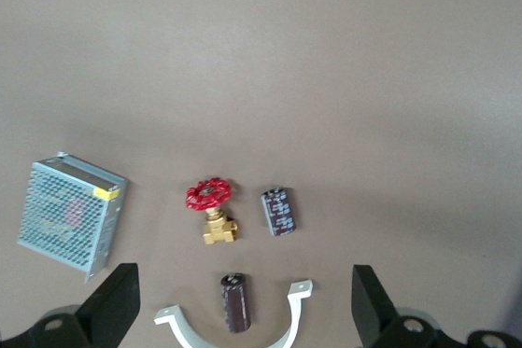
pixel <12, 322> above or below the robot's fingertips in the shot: below
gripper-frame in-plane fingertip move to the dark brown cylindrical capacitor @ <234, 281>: left 2.9 centimetres, then down 11.8 centimetres
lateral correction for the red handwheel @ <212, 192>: left 5.0 centimetres
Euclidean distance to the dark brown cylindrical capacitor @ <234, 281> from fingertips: 27.9 centimetres
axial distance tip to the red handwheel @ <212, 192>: 22.8 centimetres
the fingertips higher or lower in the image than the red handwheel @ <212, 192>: lower
